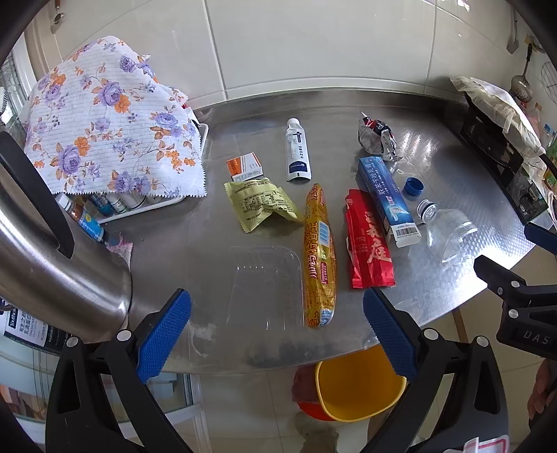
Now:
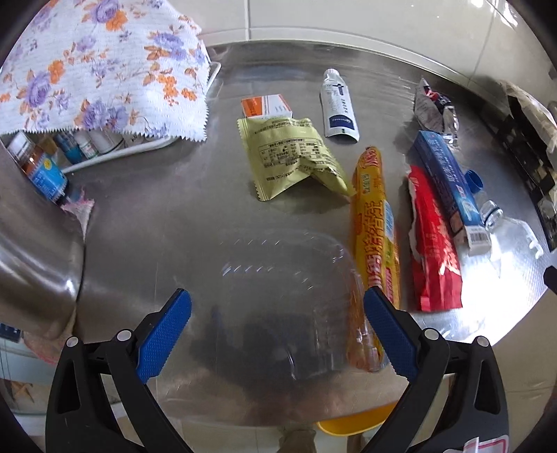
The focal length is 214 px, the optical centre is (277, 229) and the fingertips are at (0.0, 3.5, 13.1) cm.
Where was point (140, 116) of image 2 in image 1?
[159, 184]
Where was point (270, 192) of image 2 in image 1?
[250, 227]
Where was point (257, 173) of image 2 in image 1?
[240, 216]
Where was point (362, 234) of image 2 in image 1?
[305, 244]
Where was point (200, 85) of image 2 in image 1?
[196, 152]
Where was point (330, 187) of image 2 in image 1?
[287, 218]
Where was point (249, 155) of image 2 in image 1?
[234, 206]
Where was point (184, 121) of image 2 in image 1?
[190, 183]
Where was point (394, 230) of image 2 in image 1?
[330, 238]
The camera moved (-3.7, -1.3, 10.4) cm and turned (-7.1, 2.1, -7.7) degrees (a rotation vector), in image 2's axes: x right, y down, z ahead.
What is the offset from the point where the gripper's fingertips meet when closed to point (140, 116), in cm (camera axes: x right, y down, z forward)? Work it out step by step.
Match in image 1: (159, 184)
Lens distortion: too large to triangulate
Depth by eye ≈ 16.4 cm
Right of the camera ≈ -14.0 cm
Down from the camera ≈ -11.5 cm
Offset = (right, down, depth) - fingertips = (-14.0, -11.5, 16.4) - (0.0, 3.5, 13.1) = (-14.0, -15.0, 3.3) cm
Between the fingers? no
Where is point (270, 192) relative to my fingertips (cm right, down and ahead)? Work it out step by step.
Match in image 1: (250, 227)
Lens distortion: small
Without the rotation = (250, 227) rotated by (7.1, -2.1, 7.7) degrees = (244, 196)
Parallax in x = 244 - 270 = -26 px
Pixels from centre = 244 - 277 = -33 px
Depth = (focal length · move right - pixels from centre · move ahead) / parallax = (214 · (-3.7) - (-33) · 10.4) / (-26) = (-791.8 - (-343.2)) / (-26) = -448.6 / (-26) = 17.3 cm
Right of the camera = (x - centre x) · depth / focal length = (270 - 277) · 17.3 / 214 = -0.6 cm
Down from the camera = (y - centre y) · depth / focal length = (192 - 229) · 17.3 / 214 = -3.0 cm
Offset = (right, down, depth) - fingertips = (-0.6, -3.0, 17.3) - (0.0, 3.5, 13.1) = (-0.6, -6.5, 4.2) cm
Between the fingers? no
